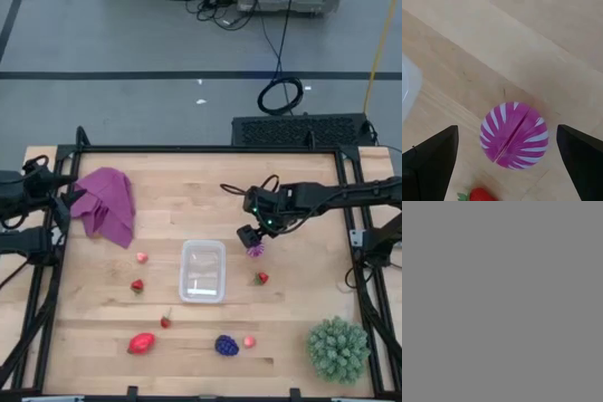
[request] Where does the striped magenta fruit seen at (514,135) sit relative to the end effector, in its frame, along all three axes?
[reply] Right: 0.7 centimetres, down: 1.4 centimetres, forward: 1.9 centimetres.
